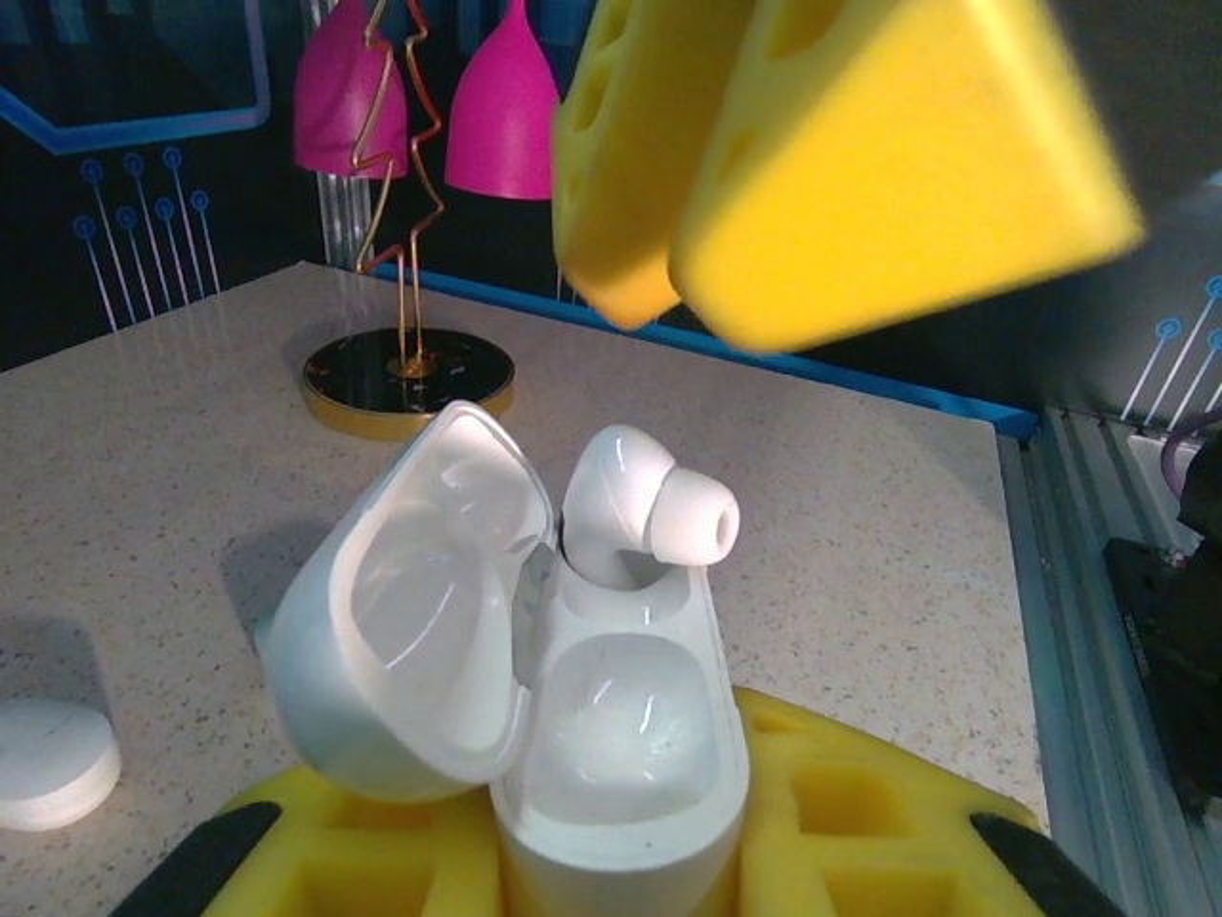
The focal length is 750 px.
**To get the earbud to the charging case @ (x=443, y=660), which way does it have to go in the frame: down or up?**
down

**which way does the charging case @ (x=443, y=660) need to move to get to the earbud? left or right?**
right

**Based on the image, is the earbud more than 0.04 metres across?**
no

